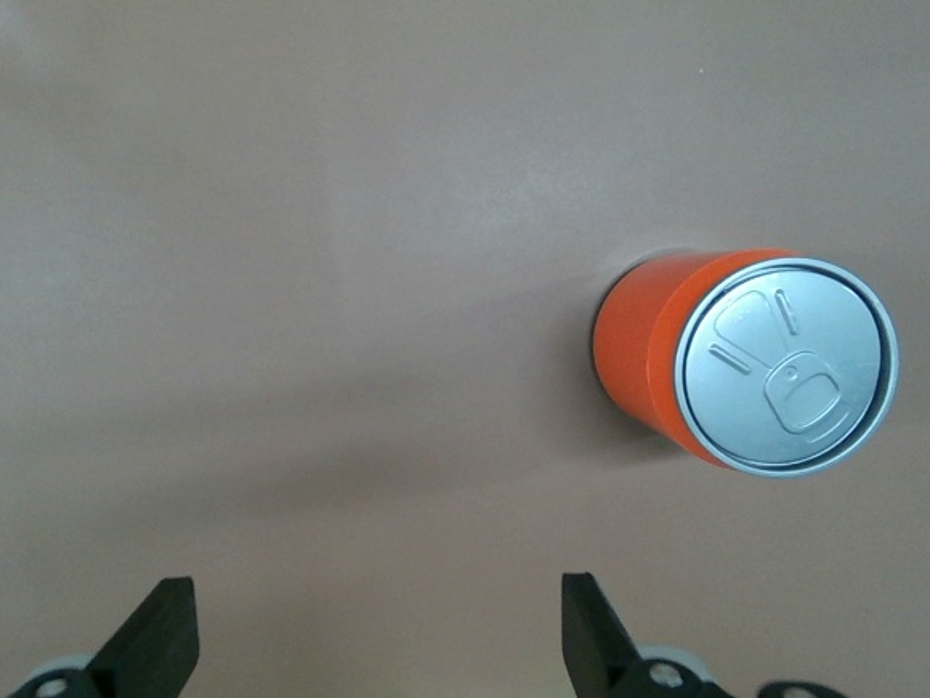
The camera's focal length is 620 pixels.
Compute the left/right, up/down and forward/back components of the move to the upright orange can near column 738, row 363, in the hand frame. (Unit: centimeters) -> To get to the upright orange can near column 738, row 363: 24.9 centimeters to the right, 2.1 centimeters up and 29.7 centimeters forward.
